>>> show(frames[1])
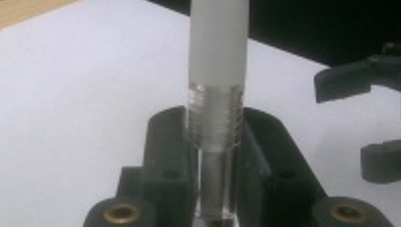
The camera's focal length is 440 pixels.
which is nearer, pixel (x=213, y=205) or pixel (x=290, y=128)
pixel (x=213, y=205)

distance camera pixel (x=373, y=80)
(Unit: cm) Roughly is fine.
About 32 centimeters.

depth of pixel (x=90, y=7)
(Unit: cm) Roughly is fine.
Pixel (x=90, y=7) sits about 55 centimeters away.

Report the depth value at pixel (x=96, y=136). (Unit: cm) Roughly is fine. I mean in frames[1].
Approximately 35 centimeters.

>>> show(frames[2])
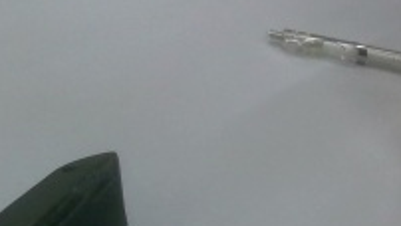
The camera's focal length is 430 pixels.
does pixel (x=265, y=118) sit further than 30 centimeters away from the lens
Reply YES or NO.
NO.

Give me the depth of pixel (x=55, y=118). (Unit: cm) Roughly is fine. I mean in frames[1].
Its depth is about 35 centimeters.

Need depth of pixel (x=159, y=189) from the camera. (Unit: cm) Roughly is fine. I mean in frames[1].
8 centimeters from the camera.

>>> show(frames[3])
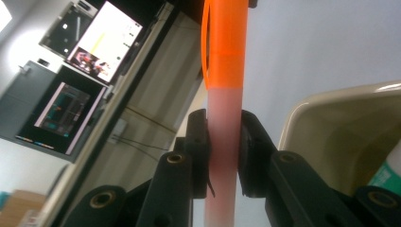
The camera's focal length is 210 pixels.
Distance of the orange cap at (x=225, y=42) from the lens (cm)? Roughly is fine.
Somewhere near 8 centimeters.

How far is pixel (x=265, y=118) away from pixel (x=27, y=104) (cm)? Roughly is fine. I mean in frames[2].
About 13 centimeters, straight-line.

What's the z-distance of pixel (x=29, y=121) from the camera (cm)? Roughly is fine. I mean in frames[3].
I'd say 149 centimeters.

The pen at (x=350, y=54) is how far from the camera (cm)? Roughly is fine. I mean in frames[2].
Looks like 26 centimeters.

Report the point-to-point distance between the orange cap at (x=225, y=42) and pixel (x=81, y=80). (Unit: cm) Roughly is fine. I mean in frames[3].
~185 centimeters

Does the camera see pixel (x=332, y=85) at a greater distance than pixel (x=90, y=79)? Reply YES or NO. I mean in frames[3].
NO.

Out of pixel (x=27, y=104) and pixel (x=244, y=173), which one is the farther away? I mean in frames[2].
That would be pixel (x=27, y=104).

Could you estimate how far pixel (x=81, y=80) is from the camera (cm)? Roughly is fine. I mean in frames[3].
164 centimeters.

